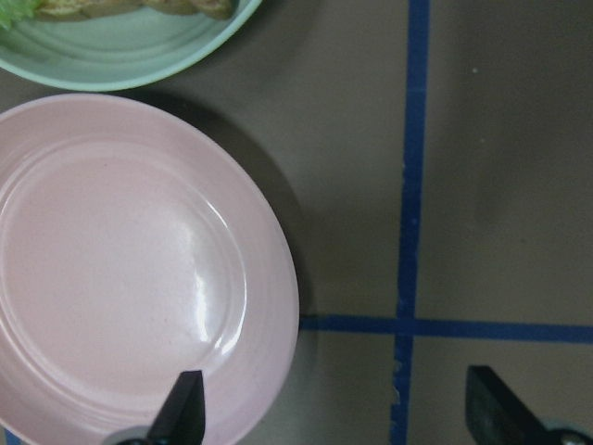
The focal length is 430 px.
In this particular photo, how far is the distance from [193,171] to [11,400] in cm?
17.3

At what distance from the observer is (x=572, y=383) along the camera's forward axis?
23.0cm

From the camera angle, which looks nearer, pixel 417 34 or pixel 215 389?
pixel 417 34

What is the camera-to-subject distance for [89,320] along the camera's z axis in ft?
0.810

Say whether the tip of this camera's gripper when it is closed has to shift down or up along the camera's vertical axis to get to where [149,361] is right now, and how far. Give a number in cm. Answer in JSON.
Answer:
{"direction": "down", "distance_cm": 2.2}

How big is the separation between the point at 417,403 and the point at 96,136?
224 mm

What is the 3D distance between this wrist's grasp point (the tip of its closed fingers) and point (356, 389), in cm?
9.3

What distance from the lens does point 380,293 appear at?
9.06 inches

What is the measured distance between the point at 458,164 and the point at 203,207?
0.430 ft

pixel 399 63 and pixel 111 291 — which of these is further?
pixel 111 291

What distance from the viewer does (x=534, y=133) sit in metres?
0.207

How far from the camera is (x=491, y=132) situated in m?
0.208

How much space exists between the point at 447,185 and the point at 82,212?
19.3cm

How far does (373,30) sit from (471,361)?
0.586 ft

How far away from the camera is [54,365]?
25.3cm

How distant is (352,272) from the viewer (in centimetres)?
22.9

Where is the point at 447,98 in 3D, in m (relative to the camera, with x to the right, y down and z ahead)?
(0.071, -0.060, 0.207)

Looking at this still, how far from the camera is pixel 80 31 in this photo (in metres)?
0.206

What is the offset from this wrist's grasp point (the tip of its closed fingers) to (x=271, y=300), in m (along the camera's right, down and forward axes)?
(-0.027, -0.017, 0.066)

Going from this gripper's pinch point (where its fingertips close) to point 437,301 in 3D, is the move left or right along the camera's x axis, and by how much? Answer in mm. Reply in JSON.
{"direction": "right", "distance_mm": 61}

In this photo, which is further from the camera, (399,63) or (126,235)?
(126,235)

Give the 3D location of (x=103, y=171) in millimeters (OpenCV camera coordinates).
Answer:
(-103, -28, 227)

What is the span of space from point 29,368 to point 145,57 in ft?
0.626

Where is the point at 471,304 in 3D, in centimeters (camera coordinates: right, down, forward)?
(9.1, 4.2, 22.7)

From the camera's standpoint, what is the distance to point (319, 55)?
8.19 inches
